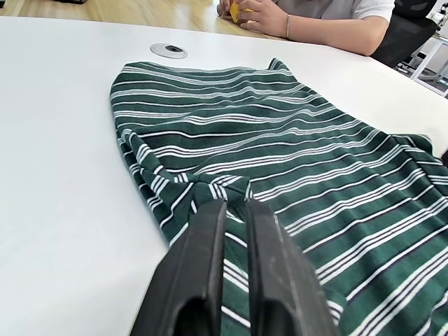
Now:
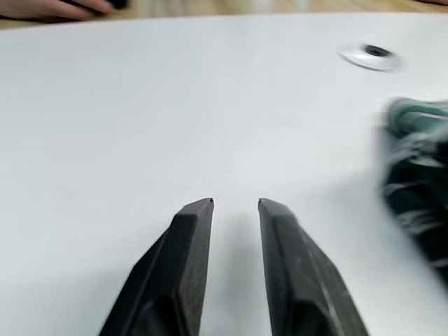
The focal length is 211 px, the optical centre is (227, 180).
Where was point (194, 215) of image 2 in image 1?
on the gripper
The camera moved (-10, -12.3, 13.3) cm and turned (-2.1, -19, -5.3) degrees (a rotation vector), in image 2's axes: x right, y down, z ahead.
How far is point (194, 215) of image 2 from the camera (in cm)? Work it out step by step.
Match in image 1: it moves with the camera, so can't triangulate
Depth by eye: about 7.4 cm
